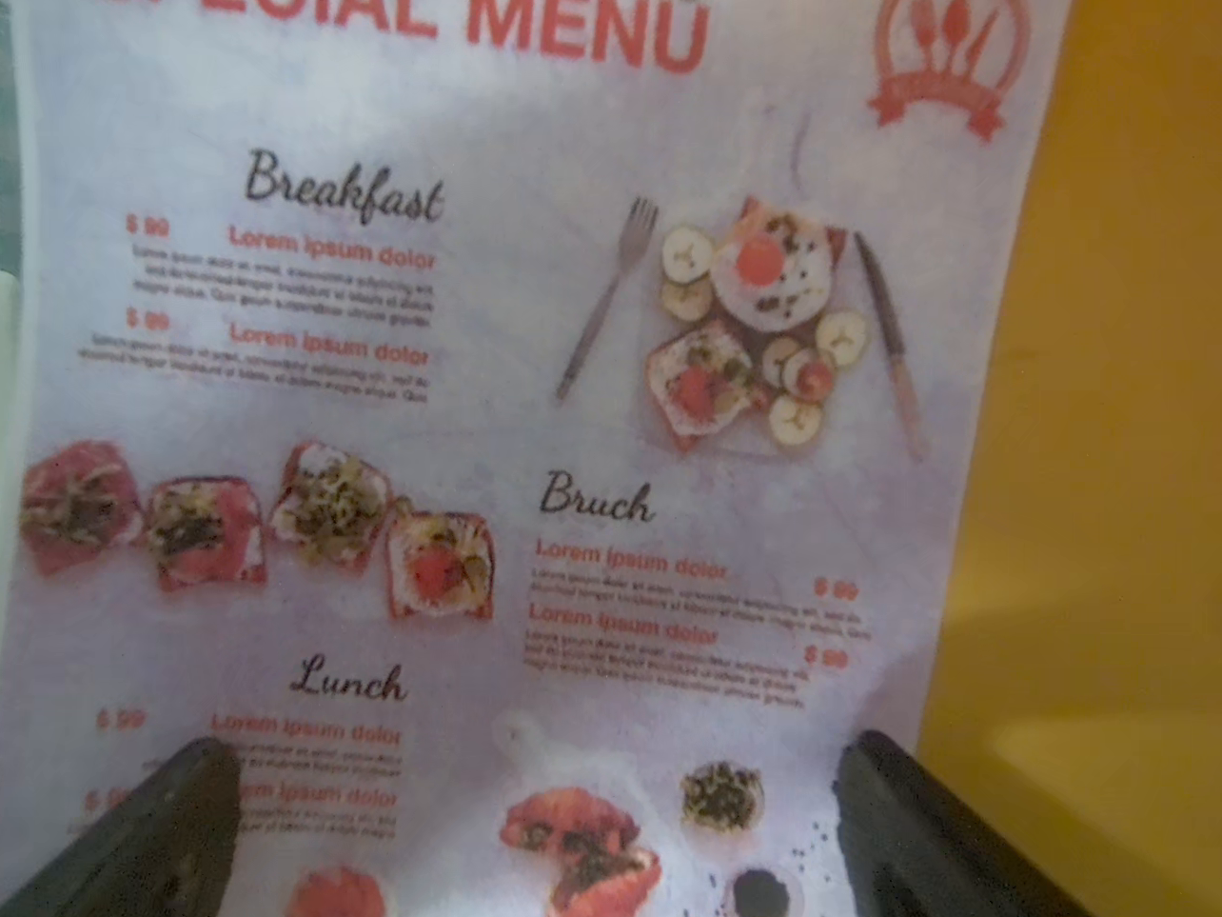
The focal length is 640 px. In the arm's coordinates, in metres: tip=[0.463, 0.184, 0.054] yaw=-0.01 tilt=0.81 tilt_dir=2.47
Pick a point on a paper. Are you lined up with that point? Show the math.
Paper: pixel (523, 188)
Where the gripper would land if lowered straight down: (565, 774)
Error right in the picture ≈ 0.000 m
Error up in the picture ≈ 0.083 m
Picture right, in the arm's axes = (cos(yaw), sin(yaw)) = (cos(-0.01), sin(-0.01)) = (1.000, -0.010)
Picture up, in the arm's axes = (-sin(yaw), cos(yaw)) = (0.010, 1.000)
Move = error right × picture right + error up × picture up = 0.000 × (1.000, -0.010) + 0.083 × (0.010, 1.000) = (0.001, 0.083) m
Target = tip + move = (0.463, 0.184) + (0.001, 0.083) = (0.464, 0.267) m
Length of the move = √(0.001² + 0.083²) = 0.083 m
Lined up (within 0.02 m)? 0.083 ≥ 0.02, so no
